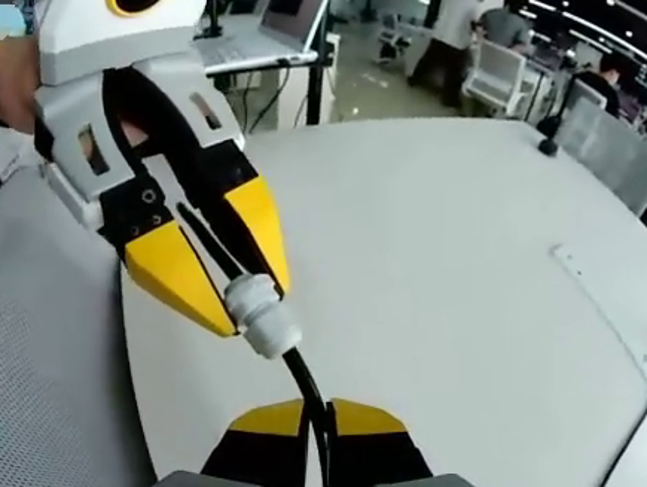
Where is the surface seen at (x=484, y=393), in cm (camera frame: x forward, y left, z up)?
(24.8, -15.5, -14.2)

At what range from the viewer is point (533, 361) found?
0.274 m

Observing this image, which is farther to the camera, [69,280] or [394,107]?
[394,107]

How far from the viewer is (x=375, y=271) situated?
0.346 metres

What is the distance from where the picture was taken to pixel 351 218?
1.333 feet

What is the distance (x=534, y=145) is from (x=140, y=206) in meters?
0.990

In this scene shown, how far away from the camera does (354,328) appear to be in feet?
0.958

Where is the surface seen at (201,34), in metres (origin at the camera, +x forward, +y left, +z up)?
(1.013, 0.486, 0.858)

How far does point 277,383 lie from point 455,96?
347.7 cm

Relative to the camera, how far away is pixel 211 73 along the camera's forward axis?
433 mm

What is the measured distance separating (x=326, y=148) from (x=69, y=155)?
479 mm

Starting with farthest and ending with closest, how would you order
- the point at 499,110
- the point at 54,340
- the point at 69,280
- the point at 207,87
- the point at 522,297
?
the point at 499,110, the point at 522,297, the point at 69,280, the point at 54,340, the point at 207,87

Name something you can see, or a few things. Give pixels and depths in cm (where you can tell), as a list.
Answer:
- cable (310, 399)
- grey mesh chair (14, 371)
- gland (262, 313): 11.1 cm

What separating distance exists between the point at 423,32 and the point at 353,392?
13.489ft

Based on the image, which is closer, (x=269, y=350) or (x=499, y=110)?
(x=269, y=350)

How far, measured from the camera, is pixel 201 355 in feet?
0.831

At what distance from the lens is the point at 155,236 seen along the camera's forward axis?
0.338 feet

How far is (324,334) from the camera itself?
0.285 m
